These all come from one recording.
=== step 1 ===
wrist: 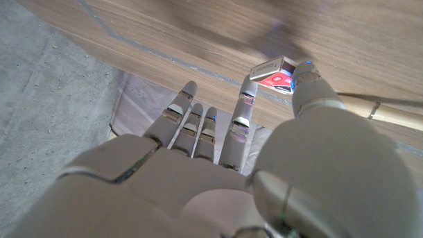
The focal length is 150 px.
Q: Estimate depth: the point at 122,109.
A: roughly 21.2 inches
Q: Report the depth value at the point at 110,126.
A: roughly 21.5 inches
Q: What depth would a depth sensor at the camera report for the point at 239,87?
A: roughly 11.1 inches
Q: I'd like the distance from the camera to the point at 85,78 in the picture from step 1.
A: roughly 20.1 inches
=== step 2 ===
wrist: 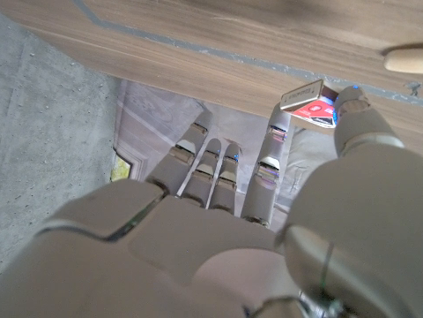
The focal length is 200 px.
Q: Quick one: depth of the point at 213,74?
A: roughly 13.7 inches
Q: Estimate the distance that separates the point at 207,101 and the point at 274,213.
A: roughly 12.5 inches
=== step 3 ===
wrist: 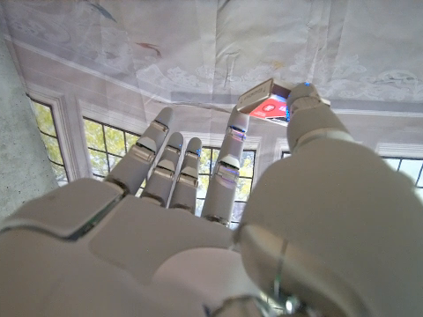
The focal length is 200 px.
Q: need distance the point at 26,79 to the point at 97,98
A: roughly 7.4 inches
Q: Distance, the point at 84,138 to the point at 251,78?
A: roughly 17.2 inches
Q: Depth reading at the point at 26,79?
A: roughly 17.7 inches
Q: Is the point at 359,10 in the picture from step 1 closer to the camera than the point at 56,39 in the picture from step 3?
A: yep
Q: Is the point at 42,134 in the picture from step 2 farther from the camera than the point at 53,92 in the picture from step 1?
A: yep
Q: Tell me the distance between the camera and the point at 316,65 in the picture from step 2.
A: roughly 8.8 inches
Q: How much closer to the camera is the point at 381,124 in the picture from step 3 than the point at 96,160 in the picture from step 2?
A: 8.3 inches
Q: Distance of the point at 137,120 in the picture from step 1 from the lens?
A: roughly 20.7 inches
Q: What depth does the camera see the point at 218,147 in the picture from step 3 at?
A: roughly 19.1 inches
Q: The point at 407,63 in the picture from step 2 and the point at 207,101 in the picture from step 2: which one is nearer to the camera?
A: the point at 407,63 in the picture from step 2
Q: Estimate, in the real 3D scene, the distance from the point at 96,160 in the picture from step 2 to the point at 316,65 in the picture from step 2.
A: roughly 27.4 inches
